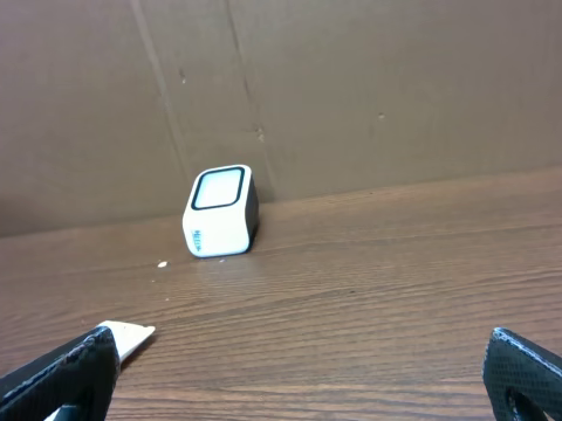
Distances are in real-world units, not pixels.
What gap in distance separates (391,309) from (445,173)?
323mm

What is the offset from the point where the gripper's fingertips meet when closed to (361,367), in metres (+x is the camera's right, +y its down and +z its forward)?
(0.063, 0.096, 0.217)

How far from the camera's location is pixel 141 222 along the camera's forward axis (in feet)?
2.353

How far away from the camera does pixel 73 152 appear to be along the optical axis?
2.309 feet

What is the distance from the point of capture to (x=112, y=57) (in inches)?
24.19

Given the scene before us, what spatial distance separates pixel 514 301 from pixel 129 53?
2.046ft

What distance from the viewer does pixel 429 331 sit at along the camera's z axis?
330 mm

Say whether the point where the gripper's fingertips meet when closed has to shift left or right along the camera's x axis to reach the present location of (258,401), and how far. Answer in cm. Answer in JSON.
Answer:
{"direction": "left", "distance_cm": 2.2}

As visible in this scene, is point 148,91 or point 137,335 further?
point 148,91

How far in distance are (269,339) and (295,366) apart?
4.5cm

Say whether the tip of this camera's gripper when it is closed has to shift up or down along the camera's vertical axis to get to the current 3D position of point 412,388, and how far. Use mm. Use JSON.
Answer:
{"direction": "down", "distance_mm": 101}

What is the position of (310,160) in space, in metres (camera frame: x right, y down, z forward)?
(0.051, -0.083, 0.631)

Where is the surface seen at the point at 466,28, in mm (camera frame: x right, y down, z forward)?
(257, -252, 509)

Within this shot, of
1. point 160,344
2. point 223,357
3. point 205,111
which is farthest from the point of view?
point 205,111

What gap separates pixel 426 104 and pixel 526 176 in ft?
0.610

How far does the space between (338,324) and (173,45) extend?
48.3 centimetres

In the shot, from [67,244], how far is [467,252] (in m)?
0.658

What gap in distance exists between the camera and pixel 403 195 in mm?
582

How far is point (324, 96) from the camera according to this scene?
0.583m

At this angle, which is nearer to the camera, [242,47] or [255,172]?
[242,47]

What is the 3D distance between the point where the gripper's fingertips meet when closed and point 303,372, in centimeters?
25.0

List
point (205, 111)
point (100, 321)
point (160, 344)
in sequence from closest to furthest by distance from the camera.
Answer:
1. point (160, 344)
2. point (100, 321)
3. point (205, 111)

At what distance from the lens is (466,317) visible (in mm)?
334

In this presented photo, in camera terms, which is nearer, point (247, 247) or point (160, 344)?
point (160, 344)

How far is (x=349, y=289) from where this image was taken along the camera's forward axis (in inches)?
16.05

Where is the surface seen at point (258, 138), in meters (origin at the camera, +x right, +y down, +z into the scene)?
(-0.036, -0.119, 0.631)

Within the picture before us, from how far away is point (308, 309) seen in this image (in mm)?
395
